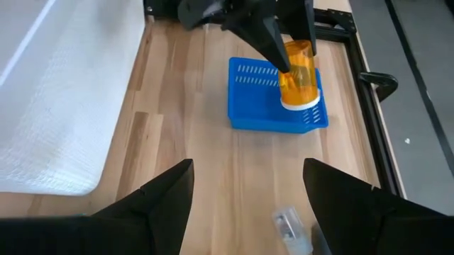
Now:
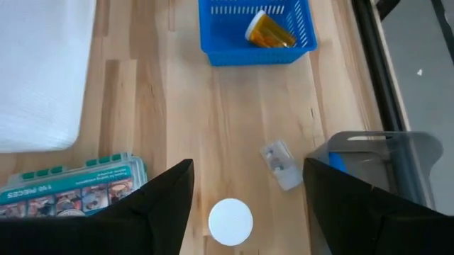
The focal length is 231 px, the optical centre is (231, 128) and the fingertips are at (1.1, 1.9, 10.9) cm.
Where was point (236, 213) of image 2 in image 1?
out of view
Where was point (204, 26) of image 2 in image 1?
[232, 93]
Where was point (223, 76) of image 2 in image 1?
[241, 138]
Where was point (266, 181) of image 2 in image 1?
[275, 248]
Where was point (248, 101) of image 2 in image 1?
[262, 165]
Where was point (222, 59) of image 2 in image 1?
[243, 124]
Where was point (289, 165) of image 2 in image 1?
[299, 234]
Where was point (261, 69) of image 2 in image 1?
[275, 135]
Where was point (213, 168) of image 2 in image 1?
[225, 229]
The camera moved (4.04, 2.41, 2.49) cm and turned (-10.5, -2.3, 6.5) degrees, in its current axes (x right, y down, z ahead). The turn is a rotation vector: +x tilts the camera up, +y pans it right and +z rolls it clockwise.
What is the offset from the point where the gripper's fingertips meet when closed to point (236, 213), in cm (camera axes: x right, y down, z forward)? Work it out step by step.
In image 1: out of view, so can't triangulate
Estimated depth ≈ 23.2 cm
Right of the camera = (x - centre x) * depth / focal length = (236 - 231) * 23.2 / 231 = 0.5 cm
Down from the camera = (y - centre y) * depth / focal length = (213 - 128) * 23.2 / 231 = 8.5 cm
Offset = (right, down, depth) - fingertips = (0.5, 8.5, 23.2) - (1.1, 1.9, 10.9) = (-0.6, 6.6, 12.3) cm
Between the fingers? no
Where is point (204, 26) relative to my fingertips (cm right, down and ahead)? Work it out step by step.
In image 1: (232, 93)
Lens distortion: small
Corrected for the turn = (232, 93) rotated by (10.5, 2.3, -6.5) degrees = (235, 48)
Parallax in x = 235 - 204 = 31 px
Pixels from centre = 235 - 231 = 4 px
Depth = (focal length * move right - pixels from centre * move ahead) / parallax = (231 * 4.04 - 4 * 2.49) / 31 = (933.24 - 9.96) / 31 = 923.28 / 31 = 29.8 cm
Right of the camera = (x - centre x) * depth / focal length = (204 - 231) * 29.8 / 231 = -3.5 cm
Down from the camera = (y - centre y) * depth / focal length = (26 - 128) * 29.8 / 231 = -13.2 cm
Offset = (right, down, depth) - fingertips = (-3.5, -13.2, 29.8) - (1.1, 1.9, 10.9) = (-4.6, -15.1, 18.9) cm
Between the fingers? no
